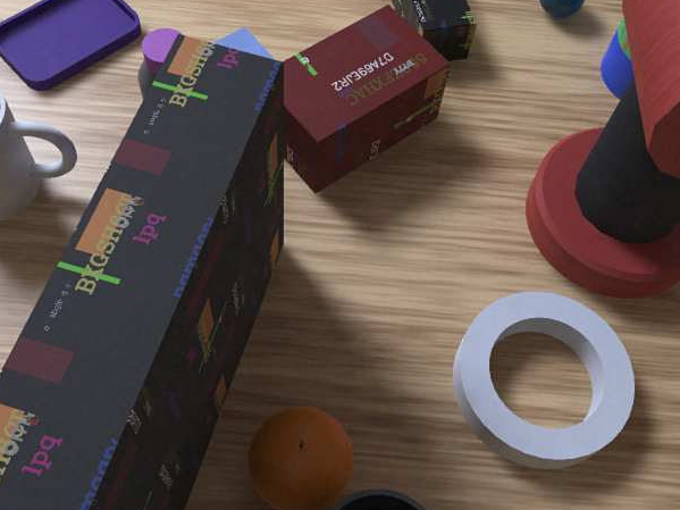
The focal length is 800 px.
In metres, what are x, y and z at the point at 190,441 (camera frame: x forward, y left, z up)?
(0.444, 0.083, -0.103)

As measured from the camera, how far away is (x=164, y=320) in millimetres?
337

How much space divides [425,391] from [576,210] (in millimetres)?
168

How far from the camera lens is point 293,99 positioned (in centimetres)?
55.9

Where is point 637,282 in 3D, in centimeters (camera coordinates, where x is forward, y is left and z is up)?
(54.6, -20.3, -1.9)

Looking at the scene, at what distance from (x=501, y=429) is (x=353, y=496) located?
5.21 inches

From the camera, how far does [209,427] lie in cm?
49.0

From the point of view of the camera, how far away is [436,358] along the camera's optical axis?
0.543 m

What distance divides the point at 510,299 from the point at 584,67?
0.816ft

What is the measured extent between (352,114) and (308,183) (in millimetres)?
69

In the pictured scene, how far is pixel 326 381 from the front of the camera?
53.0 centimetres

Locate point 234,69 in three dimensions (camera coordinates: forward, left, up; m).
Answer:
(0.403, 0.053, 0.093)

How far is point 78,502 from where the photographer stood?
0.983 feet

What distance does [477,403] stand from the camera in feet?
1.654

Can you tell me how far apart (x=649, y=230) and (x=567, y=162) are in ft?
0.263

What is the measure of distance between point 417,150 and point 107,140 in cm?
23.8

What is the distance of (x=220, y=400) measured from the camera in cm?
50.2

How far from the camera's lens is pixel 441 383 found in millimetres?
534
